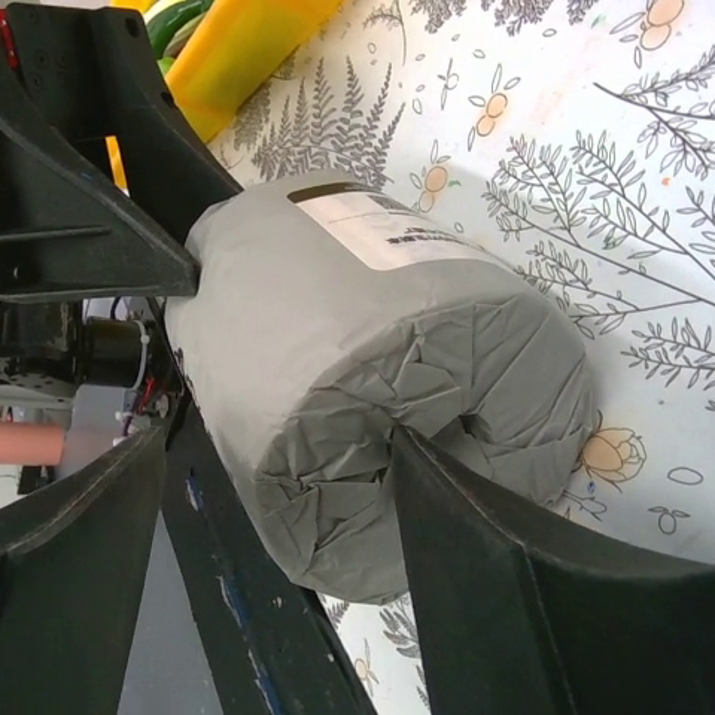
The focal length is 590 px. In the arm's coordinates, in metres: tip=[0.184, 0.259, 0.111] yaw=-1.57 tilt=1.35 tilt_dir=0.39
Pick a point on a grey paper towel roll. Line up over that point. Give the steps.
Grey paper towel roll: pixel (343, 321)
Where the gripper would land: (276, 439)
Gap right in the picture ≈ 0.028 m
Gap up in the picture ≈ 0.024 m
Picture right, in the arm's axes = (cos(yaw), sin(yaw)) = (cos(-1.57), sin(-1.57)) = (0.001, -1.000)
Picture up, in the arm's axes = (-sin(yaw), cos(yaw)) = (1.000, 0.001)
Move = gap right × picture right + gap up × picture up = 0.028 × (0.001, -1.000) + 0.024 × (1.000, 0.001) = (0.024, -0.028) m
New position = tip + move = (0.184, 0.259) + (0.024, -0.028) = (0.208, 0.231) m
Length of the move = √(0.024² + (-0.028)²) = 0.037 m
Lined up to begin with (within 0.02 m)? 0.037 ≥ 0.02, so no
